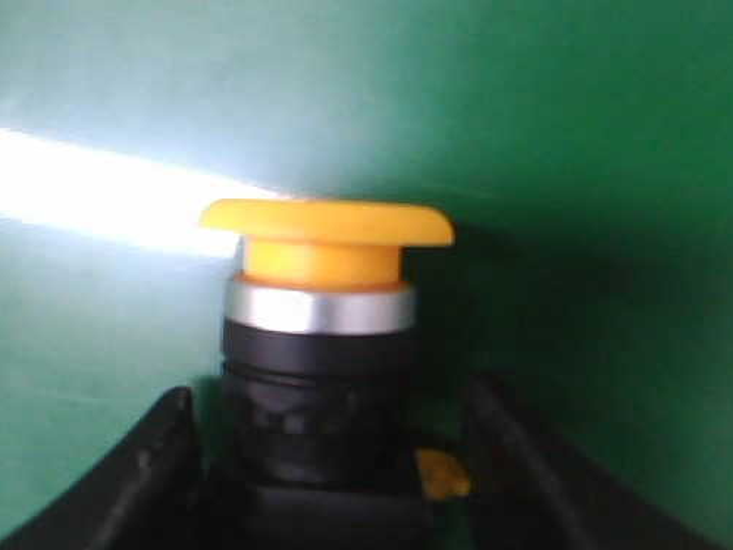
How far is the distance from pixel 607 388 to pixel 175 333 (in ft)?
0.259

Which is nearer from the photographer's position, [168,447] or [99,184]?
[168,447]

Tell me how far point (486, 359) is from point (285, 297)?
53mm

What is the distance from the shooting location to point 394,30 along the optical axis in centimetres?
13.1

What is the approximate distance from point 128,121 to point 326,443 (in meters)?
0.072

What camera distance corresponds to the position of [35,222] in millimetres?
131

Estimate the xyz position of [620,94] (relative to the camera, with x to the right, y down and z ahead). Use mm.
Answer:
(45, -32, 132)

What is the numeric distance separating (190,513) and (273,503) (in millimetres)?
17

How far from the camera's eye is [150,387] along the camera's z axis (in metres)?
0.133

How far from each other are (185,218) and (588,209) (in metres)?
0.073

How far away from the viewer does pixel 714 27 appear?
0.132 m

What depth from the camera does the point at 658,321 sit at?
134 millimetres

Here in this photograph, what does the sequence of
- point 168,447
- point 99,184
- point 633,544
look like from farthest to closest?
point 99,184
point 168,447
point 633,544

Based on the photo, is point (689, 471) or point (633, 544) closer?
point (633, 544)

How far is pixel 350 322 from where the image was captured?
95mm

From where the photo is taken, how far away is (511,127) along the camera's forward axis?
13.2cm

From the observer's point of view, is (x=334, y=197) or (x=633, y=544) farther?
(x=334, y=197)

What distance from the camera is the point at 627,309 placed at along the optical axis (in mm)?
134

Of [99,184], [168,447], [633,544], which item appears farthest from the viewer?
[99,184]

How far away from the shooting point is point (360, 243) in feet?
0.306

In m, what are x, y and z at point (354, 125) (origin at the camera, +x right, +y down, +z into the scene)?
(-0.002, -0.027, 0.131)

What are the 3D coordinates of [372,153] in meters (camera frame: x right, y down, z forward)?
(0.001, -0.022, 0.132)
